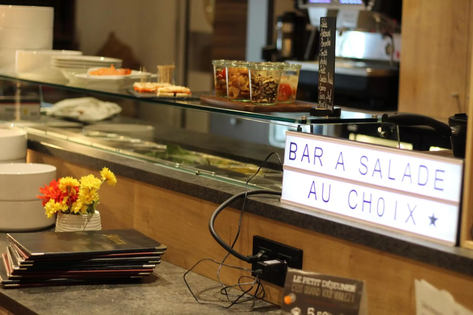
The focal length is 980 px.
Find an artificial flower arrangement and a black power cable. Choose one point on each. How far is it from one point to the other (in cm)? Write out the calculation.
Artificial flower arrangement: at (74, 193), depth ≈ 227.0 cm
Black power cable: at (236, 254), depth ≈ 194.4 cm
Difference in the image plane ≈ 39.3 cm
Depth difference = 227.0 − 194.4 = 32.6 cm
Straight-line distance = √(difference in the image plane² + depth difference²) = √(39.3² + 32.6²) = 51.1 cm
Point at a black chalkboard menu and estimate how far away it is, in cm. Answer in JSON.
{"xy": [327, 62], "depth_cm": 196.9}
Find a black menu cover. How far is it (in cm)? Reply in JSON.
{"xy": [83, 243], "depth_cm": 206.7}
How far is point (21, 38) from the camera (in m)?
3.00
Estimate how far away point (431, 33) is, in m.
3.83
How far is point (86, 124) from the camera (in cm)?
287.5
